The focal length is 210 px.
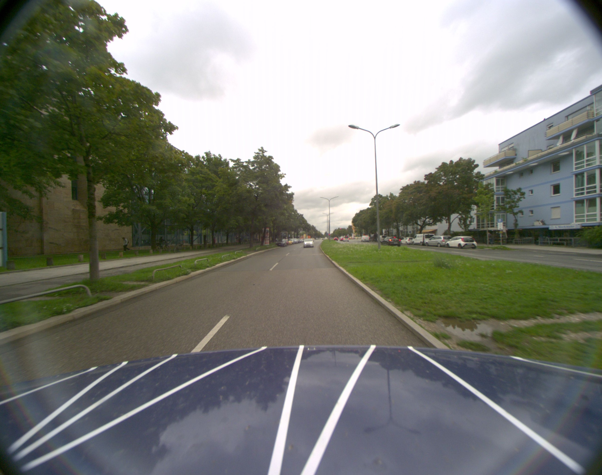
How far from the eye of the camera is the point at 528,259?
1328 centimetres

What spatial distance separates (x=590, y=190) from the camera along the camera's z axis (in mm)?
20916

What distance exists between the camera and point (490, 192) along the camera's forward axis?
2956cm

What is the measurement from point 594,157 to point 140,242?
177 ft

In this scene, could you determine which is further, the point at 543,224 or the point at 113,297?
the point at 543,224

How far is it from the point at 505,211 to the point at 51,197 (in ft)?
191

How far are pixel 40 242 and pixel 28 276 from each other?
18.7 metres

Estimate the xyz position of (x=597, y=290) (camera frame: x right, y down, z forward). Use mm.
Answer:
(7299, 1246, 5223)

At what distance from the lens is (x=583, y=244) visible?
2161 centimetres

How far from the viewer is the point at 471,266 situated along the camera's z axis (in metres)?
8.84

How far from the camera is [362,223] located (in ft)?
260

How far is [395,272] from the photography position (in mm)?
7400

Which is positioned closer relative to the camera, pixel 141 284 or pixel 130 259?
pixel 141 284

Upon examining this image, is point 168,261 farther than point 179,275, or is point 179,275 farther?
point 168,261

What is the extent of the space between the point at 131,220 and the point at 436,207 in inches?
1710

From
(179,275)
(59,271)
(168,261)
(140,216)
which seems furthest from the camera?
(140,216)

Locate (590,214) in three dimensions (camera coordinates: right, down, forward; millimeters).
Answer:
(28713, -2508, 21042)

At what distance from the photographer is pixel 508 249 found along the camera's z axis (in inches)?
864

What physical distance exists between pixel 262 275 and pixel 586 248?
98.3ft

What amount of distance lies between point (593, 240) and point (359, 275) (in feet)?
88.5

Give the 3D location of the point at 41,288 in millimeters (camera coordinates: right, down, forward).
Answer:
(-8652, 1627, 7029)

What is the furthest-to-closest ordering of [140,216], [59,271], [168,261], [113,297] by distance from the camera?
[140,216] > [168,261] > [59,271] > [113,297]

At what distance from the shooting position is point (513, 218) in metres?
31.5
